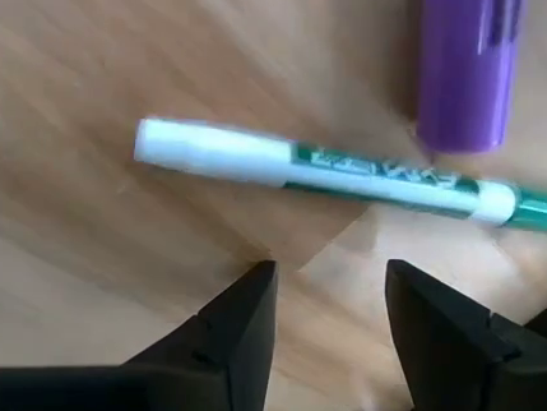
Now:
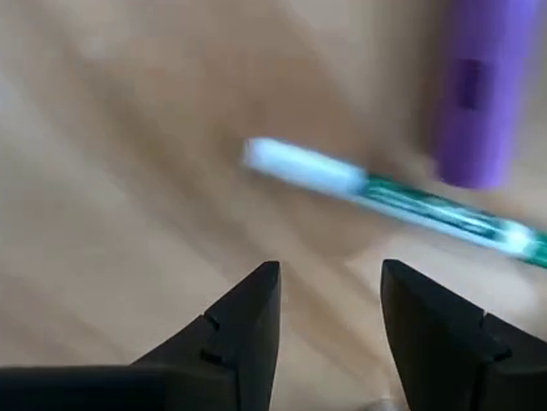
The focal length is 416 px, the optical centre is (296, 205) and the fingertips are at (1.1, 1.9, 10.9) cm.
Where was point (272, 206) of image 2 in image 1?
[182, 210]
